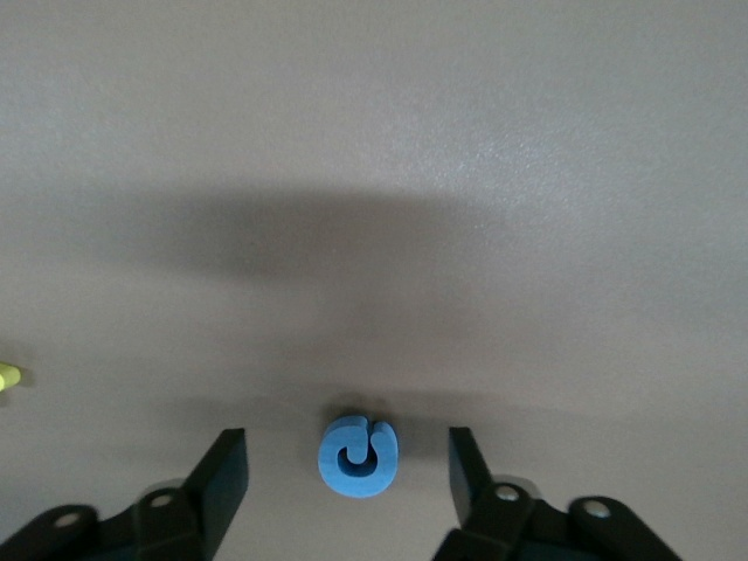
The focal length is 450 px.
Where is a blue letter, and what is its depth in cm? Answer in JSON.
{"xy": [357, 456], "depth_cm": 17.5}
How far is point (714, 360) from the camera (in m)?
0.168
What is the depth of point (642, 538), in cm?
9.2
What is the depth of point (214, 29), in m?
0.157
